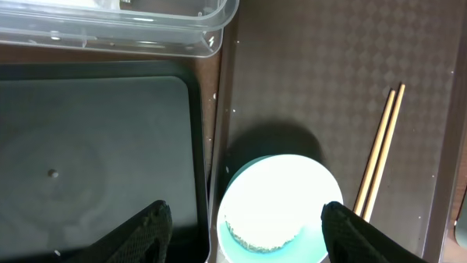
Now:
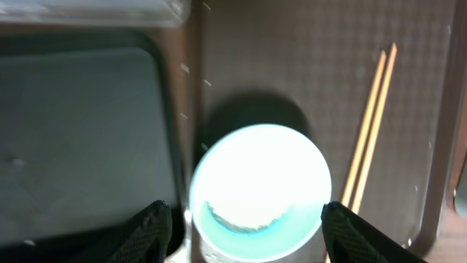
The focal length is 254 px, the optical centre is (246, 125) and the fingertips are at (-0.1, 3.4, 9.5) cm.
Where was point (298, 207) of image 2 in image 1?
[310, 229]
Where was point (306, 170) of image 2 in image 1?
[320, 196]
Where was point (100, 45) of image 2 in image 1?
[142, 72]
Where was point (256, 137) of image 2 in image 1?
[277, 166]
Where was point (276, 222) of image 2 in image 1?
[288, 243]
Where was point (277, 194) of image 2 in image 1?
[291, 217]
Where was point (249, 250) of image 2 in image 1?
out of view
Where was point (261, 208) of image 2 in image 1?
[277, 230]
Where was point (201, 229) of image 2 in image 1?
[223, 248]
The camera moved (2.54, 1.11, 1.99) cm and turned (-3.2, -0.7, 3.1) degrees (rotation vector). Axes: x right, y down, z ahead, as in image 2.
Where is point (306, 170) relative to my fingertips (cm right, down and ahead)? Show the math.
Same point in image 1: (320, 196)
Lens distortion: small
Without the rotation = (320, 196) rotated by (3.2, 0.7, -3.1) degrees = (326, 177)
Parallax in x = 326 − 306 = 20 px
Pixels from centre = 326 − 246 = 80 px
Depth = (focal length × move right − pixels from centre × move ahead) ÷ parallax = (254 × 2.54 − 80 × 1.99) ÷ 20 = (645.16 − 159.2) ÷ 20 = 485.96 ÷ 20 = 24.3 cm
Right of the camera = (x − centre x) × depth ÷ focal length = (306 − 246) × 24.3 ÷ 254 = 5.7 cm
Down from the camera = (y − centre y) × depth ÷ focal length = (170 − 125) × 24.3 ÷ 254 = 4.3 cm
Offset = (right, down, depth) − fingertips = (5.7, 4.3, 24.3) − (-0.1, 3.4, 9.5) = (5.8, 0.9, 14.8) cm
Would closing now pinch that exact spot? no
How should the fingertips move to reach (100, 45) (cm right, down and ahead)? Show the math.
Same point in image 1: (142, 72)
Lens distortion: small
Without the rotation = (142, 72) rotated by (3.2, 0.7, -3.1) degrees = (141, 63)
Parallax in x = 141 − 100 = 41 px
Pixels from centre = 141 − 246 = -105 px
Depth = (focal length × move right − pixels from centre × move ahead) ÷ parallax = (254 × 2.54 − (-105) × 1.99) ÷ 41 = (645.16 − (-208.95)) ÷ 41 = 854.11 ÷ 41 = 20.8 cm
Right of the camera ≈ -12.1 cm
Down from the camera ≈ -6.6 cm
Offset = (right, down, depth) − fingertips = (-12.1, -6.6, 20.8) − (-0.1, 3.4, 9.5) = (-12.0, -10.0, 11.3) cm
Would closing now pinch that exact spot? no
